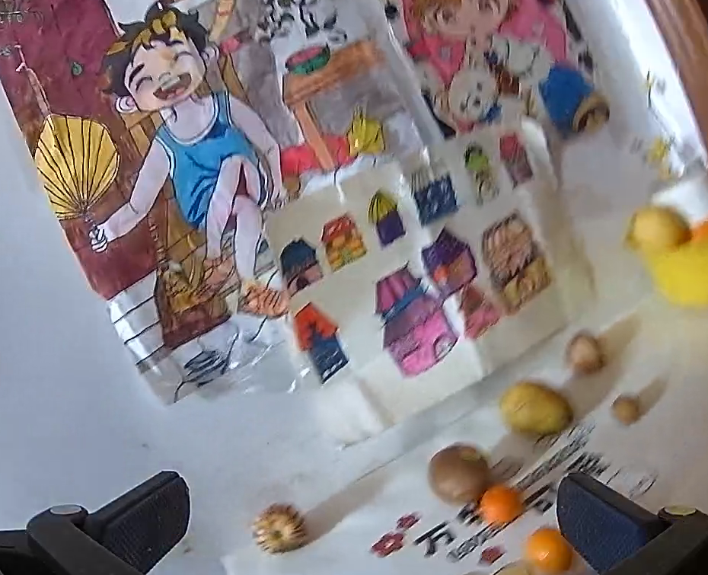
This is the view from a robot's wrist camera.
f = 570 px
> Which is closer to the camera if you compare the spot at pixel x=684, y=461 and the spot at pixel x=591, y=144?
A) the spot at pixel x=684, y=461
B) the spot at pixel x=591, y=144
A) the spot at pixel x=684, y=461
> is the spot at pixel x=612, y=535 nearer to camera compared to the melon at x=279, y=528
A) No
B) Yes
B) Yes
> distance from camera to the spot at pixel x=227, y=461?
A) 56.7 cm
B) 119.6 cm
A) 56.7 cm
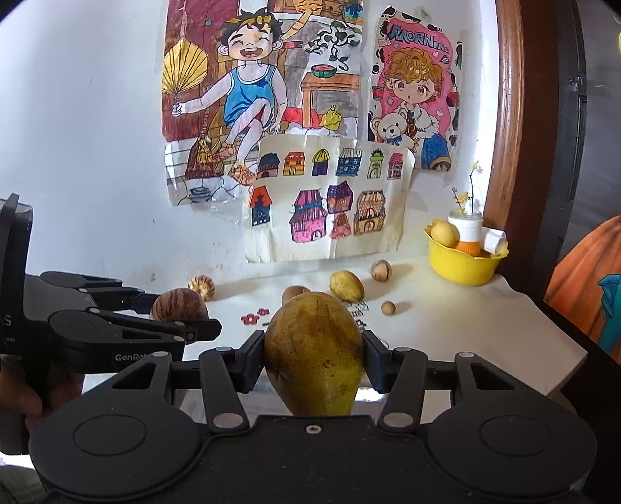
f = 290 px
> Which is closer to the camera if you compare the spot at pixel x=503, y=263 and the mango at x=316, y=353?
A) the mango at x=316, y=353
B) the spot at pixel x=503, y=263
A) the mango at x=316, y=353
> distance from camera to the spot at pixel x=264, y=306?
A) 97.9 cm
B) 53.4 cm
B) 53.4 cm
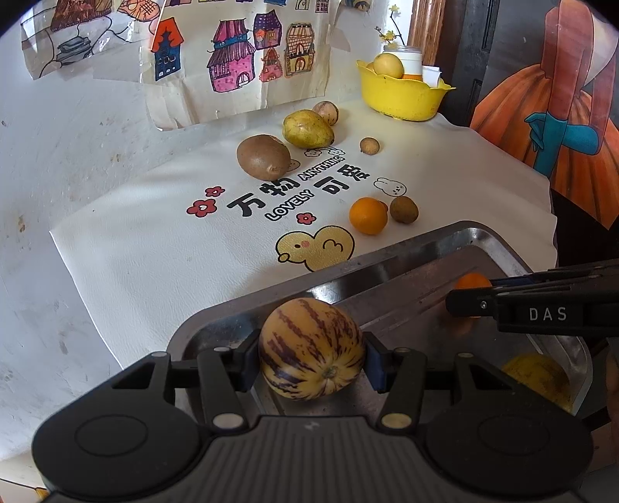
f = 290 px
> Which is closer to the camera if you compare the steel tray at x=386, y=267 and the spot at pixel x=170, y=182?
A) the spot at pixel x=170, y=182
B) the steel tray at x=386, y=267
B) the steel tray at x=386, y=267
> distance from camera to the spot at pixel x=529, y=146?
A) 62.3 cm
B) 35.6 cm
A) 62.3 cm
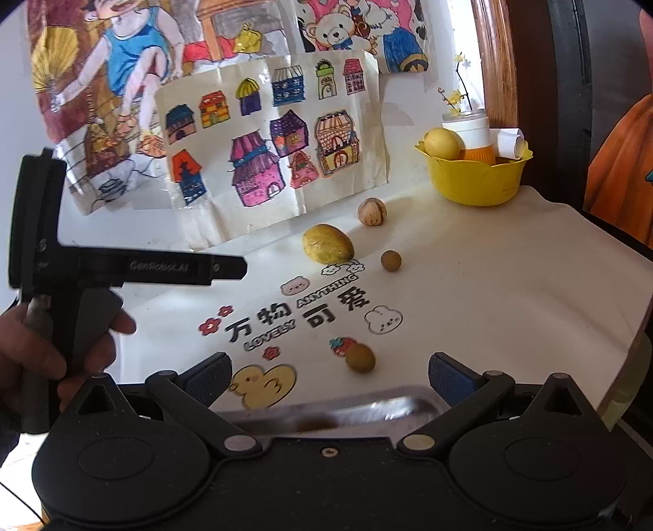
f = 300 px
> Which is closer to the camera if you compare the spot at pixel x=480, y=282 and the yellow fruit at x=327, y=243?
A) the yellow fruit at x=327, y=243
B) the spot at pixel x=480, y=282
B) the spot at pixel x=480, y=282
> distance from camera to the small brown fruit at x=391, y=259?
A) 38.4 cm
B) 24.4 cm
A) 38.4 cm
